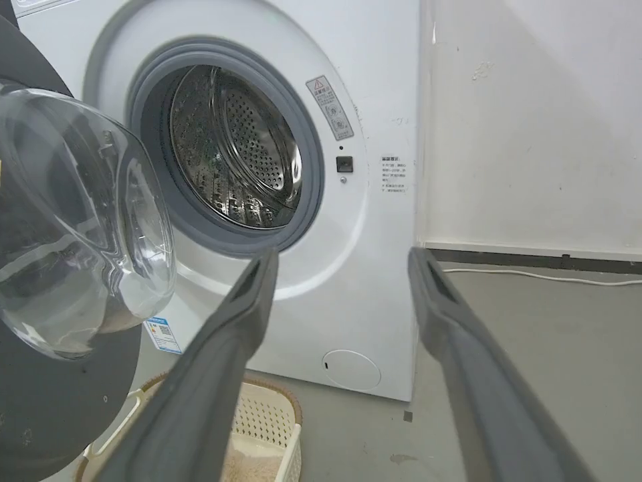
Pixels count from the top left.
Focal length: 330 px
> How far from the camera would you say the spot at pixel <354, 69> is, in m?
0.362 meters
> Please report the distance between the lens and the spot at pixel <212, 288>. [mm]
630 millimeters
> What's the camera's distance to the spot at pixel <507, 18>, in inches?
27.4 inches
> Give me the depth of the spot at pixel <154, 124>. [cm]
55.3 centimeters
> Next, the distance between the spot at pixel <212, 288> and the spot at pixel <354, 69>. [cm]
45.7 centimeters
